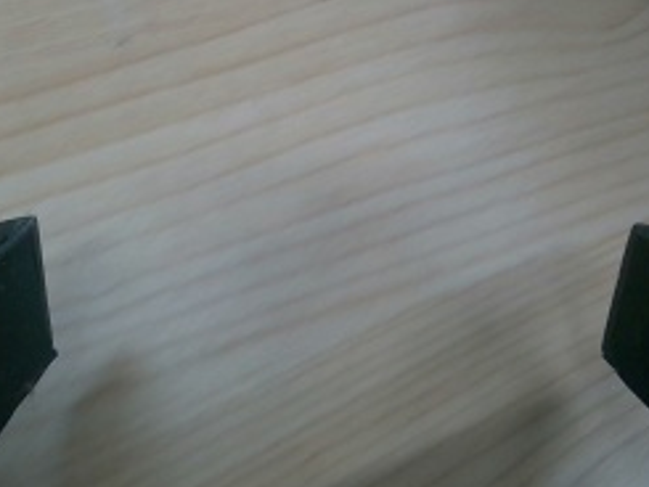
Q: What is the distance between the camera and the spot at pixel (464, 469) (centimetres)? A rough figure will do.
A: ~10 centimetres
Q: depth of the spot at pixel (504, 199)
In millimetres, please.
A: ~128 millimetres
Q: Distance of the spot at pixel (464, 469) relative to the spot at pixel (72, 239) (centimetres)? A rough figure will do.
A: ~9 centimetres
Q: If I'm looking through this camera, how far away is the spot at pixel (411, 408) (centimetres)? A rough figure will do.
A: ~11 centimetres
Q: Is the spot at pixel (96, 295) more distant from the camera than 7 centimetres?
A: Yes
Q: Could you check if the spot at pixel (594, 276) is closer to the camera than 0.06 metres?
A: No
